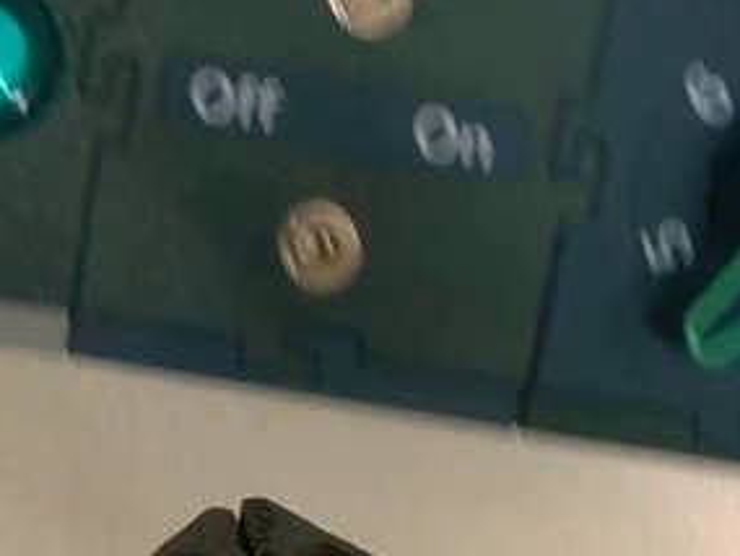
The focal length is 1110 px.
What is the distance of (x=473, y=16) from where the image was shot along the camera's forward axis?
0.238 meters

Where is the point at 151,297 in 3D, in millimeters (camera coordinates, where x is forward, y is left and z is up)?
(233, 47, -4)

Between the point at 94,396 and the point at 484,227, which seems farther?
the point at 94,396

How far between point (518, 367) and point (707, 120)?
0.064 m

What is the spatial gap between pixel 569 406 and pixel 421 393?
0.105 feet

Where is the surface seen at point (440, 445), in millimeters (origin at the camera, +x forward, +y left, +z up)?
(334, -19, -50)

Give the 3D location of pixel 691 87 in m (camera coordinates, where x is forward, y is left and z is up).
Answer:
(0.246, -0.065, 0.039)

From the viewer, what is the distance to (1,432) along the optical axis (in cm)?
31.3

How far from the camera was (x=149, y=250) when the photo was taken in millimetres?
232

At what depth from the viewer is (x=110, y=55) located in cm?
22.7

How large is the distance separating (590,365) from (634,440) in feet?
0.065

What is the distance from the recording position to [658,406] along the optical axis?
0.825ft

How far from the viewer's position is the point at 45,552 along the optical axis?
12.55 inches

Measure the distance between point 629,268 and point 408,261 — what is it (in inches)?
1.85

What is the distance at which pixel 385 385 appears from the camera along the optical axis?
0.798 feet

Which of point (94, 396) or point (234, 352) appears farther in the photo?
point (94, 396)

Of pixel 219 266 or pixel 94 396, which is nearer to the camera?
pixel 219 266

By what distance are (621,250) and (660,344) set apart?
0.022 metres

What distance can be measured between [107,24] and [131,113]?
1.9 cm

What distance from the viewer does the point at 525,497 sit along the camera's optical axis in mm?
339

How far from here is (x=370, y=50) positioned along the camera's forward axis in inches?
9.28
